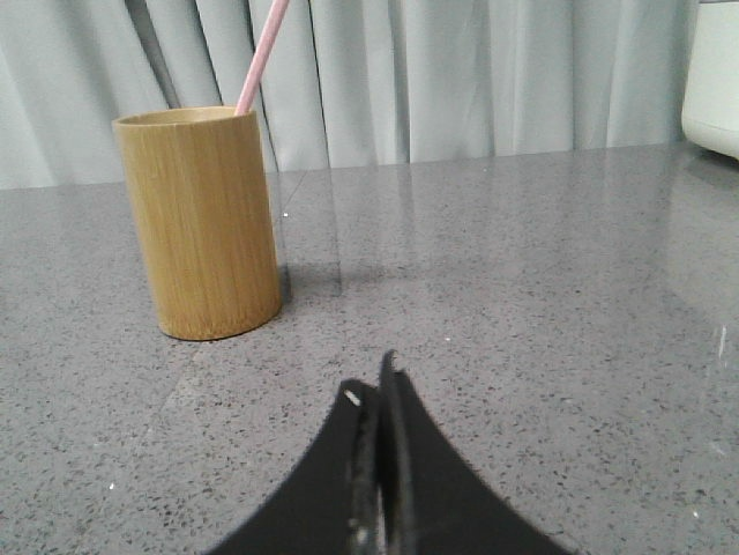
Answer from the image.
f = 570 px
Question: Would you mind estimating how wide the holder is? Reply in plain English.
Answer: Something like 3.0 inches.

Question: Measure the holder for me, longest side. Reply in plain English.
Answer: Looks like 5.9 inches.

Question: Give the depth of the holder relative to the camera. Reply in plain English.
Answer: Depth: 12.7 inches.

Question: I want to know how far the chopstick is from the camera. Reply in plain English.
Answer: It's roughly 12.7 inches from the lens.

